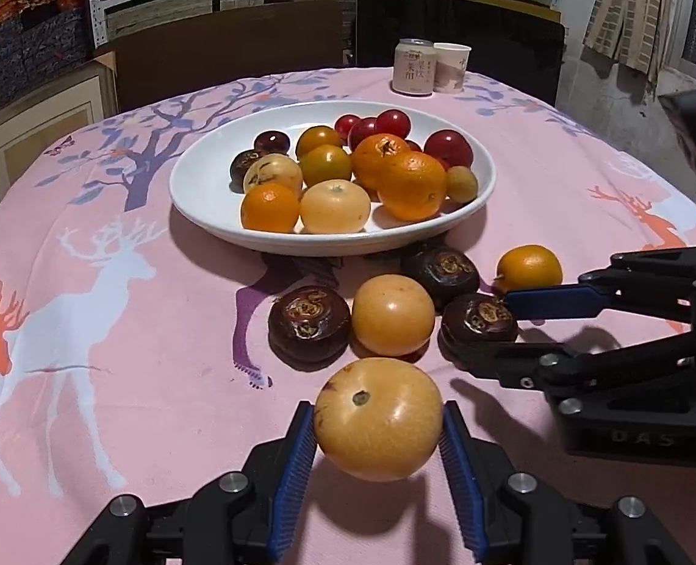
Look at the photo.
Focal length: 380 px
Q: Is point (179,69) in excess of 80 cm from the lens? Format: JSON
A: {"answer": true}
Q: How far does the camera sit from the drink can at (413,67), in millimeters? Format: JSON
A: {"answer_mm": 502}
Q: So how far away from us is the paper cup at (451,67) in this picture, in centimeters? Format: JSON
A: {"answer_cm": 52.5}
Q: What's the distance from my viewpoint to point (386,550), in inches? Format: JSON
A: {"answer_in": 4.5}
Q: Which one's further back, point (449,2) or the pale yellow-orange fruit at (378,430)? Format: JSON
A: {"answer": "point (449,2)"}
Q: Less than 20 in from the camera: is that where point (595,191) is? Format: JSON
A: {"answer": true}
